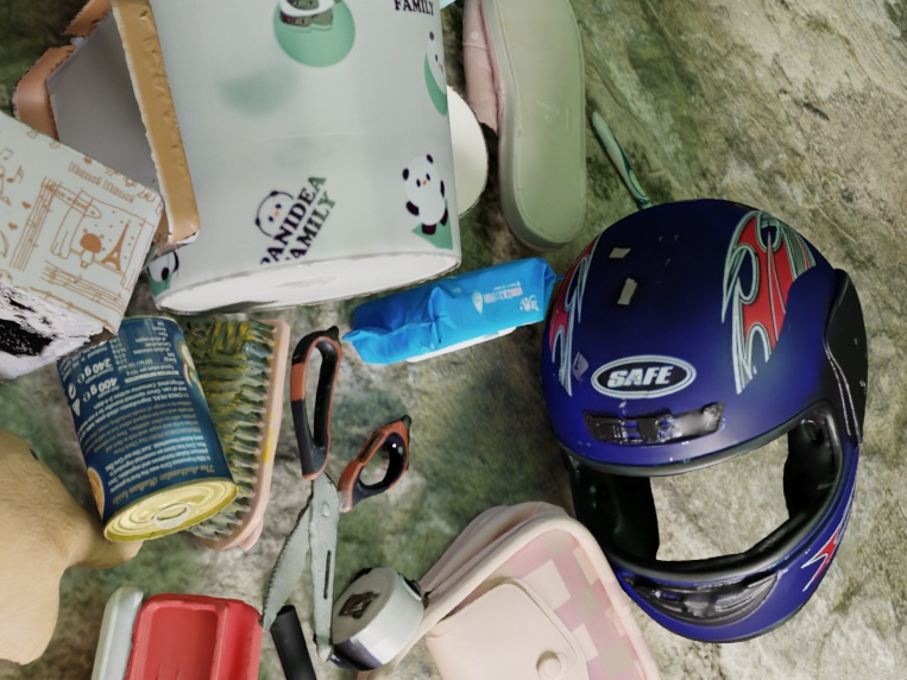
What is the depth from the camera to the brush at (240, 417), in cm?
68.8
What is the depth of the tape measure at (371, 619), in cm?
72.0
